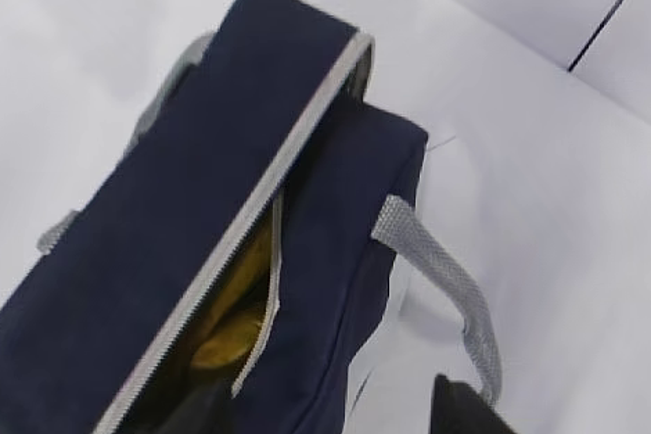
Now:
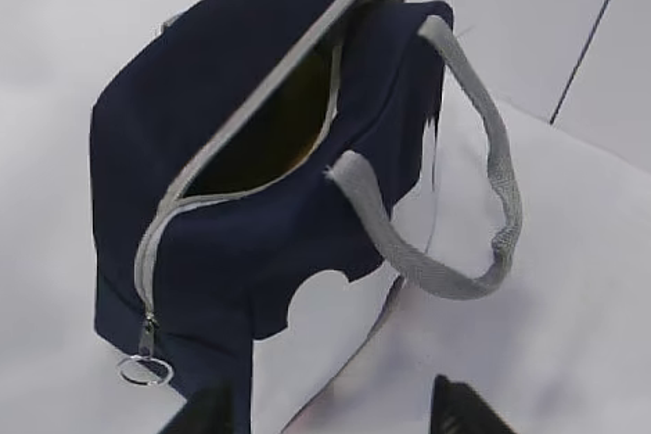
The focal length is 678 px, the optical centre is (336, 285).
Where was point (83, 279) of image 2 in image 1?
hidden
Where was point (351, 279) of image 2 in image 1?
out of view
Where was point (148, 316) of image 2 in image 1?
out of view
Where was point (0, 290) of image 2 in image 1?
out of view
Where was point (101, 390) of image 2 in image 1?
out of view
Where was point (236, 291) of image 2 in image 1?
out of view
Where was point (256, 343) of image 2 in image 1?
out of view
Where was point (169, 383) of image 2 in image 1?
out of view
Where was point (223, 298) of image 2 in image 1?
out of view
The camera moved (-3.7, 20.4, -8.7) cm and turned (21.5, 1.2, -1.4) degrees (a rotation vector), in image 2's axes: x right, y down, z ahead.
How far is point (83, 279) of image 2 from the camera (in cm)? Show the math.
In image 1: hidden, so can't triangulate
Depth ≈ 48.2 cm
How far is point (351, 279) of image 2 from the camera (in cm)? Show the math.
In image 1: out of view, so can't triangulate
Depth ≈ 34.8 cm
